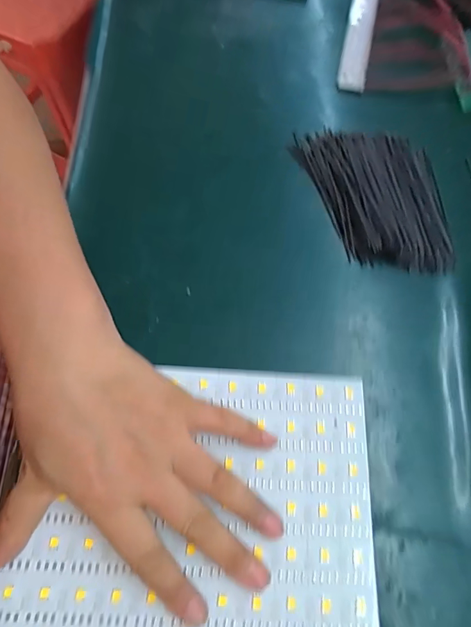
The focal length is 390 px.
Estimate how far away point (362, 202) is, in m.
0.302
